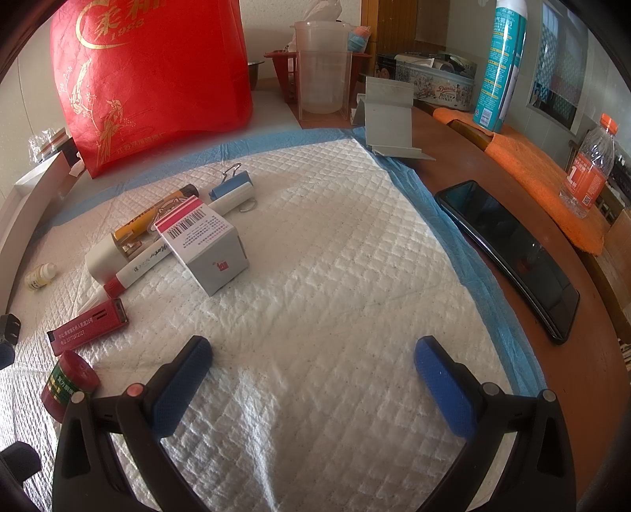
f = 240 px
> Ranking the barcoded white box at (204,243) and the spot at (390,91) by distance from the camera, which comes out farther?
The spot at (390,91) sits farther back.
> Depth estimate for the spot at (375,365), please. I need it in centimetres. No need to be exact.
Looks like 11 centimetres.
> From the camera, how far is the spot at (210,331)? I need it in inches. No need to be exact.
Looks like 5 inches.
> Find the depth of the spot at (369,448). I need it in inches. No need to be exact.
It's 3 inches away.
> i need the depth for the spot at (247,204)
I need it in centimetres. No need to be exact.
That's 17 centimetres.
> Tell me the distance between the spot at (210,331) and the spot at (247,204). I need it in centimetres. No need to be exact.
Around 10 centimetres, point to point.
